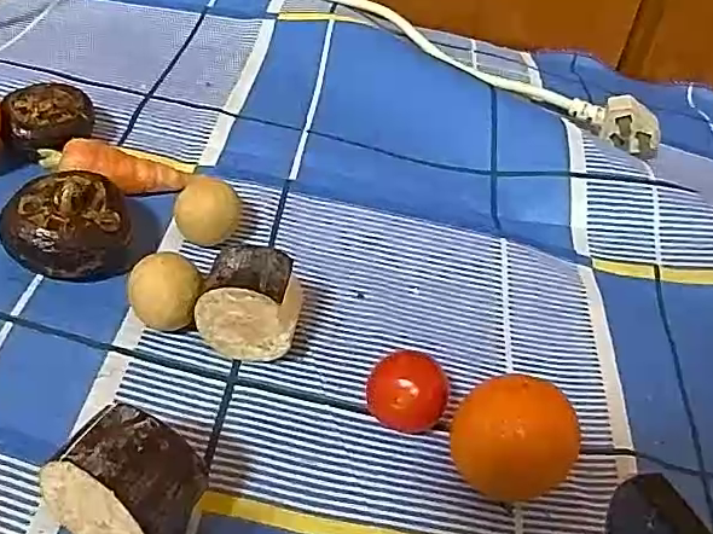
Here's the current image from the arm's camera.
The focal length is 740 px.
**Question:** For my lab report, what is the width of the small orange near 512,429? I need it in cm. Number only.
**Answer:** 4

